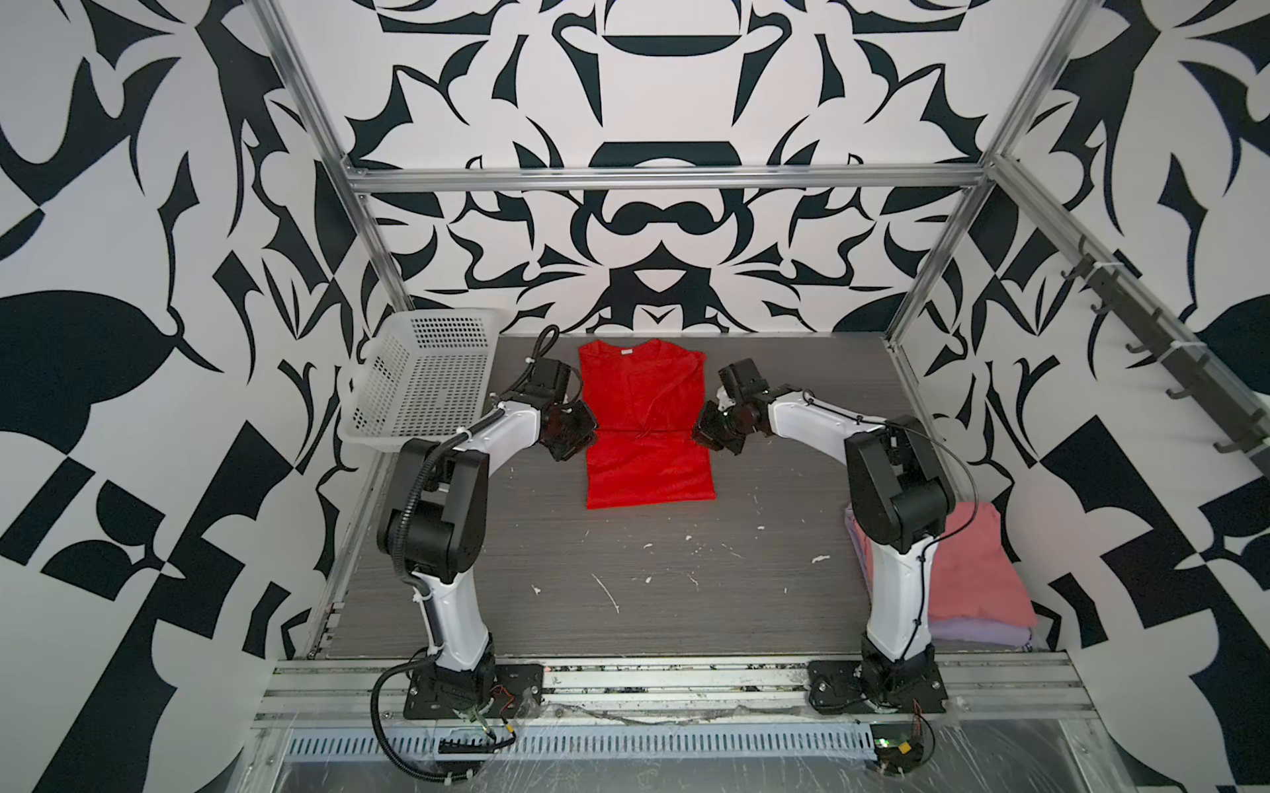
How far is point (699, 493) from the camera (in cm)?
91.8
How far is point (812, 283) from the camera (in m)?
1.177
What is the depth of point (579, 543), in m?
0.907
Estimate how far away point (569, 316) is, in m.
1.241
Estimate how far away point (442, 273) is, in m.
1.148
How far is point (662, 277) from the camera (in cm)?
116.0
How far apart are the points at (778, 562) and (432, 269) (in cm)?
94.8
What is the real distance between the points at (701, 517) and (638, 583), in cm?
16.8
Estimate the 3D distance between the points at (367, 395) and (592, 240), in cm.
56.8
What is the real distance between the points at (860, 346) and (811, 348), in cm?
11.5
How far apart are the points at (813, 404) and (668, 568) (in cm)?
39.5
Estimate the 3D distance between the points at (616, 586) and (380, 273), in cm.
83.3
